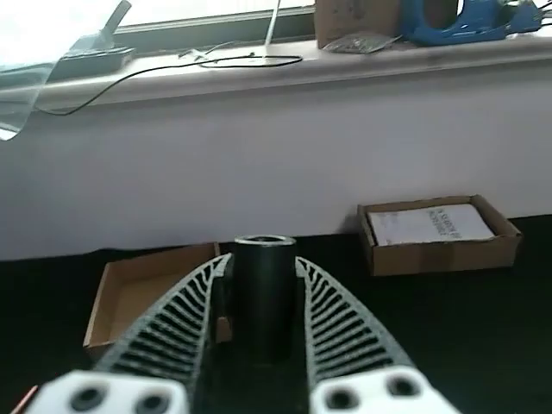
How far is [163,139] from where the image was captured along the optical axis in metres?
0.57

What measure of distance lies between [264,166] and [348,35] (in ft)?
0.68

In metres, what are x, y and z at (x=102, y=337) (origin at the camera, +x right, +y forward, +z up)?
(-0.194, 0.451, -0.153)

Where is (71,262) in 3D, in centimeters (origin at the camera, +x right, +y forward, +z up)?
(-33.2, 65.1, -9.7)

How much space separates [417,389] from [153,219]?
0.60 metres

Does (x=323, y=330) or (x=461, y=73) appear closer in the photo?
(x=323, y=330)

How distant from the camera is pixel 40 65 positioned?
0.51 metres

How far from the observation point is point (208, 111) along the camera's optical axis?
0.55 meters

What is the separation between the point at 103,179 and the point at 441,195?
20.10 inches

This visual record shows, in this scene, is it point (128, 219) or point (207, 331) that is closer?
point (207, 331)

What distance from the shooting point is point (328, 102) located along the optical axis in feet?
1.74

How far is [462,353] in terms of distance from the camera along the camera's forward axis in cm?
39.9

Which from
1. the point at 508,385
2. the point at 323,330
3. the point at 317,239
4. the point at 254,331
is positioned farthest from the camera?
the point at 317,239

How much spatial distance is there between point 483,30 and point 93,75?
0.49 metres

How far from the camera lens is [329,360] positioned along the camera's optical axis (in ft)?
0.29

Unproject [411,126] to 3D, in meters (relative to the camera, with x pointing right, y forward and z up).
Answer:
(0.192, 0.538, 0.106)

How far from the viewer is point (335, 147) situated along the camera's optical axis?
1.833 feet

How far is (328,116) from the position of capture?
1.769 feet

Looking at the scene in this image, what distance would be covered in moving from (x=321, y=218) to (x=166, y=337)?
0.53 meters

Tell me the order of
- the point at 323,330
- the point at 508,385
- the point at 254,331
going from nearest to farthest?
the point at 323,330 < the point at 254,331 < the point at 508,385

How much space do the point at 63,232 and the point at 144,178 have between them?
0.585ft

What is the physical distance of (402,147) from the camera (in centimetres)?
55.3

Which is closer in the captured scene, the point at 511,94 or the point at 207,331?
the point at 207,331
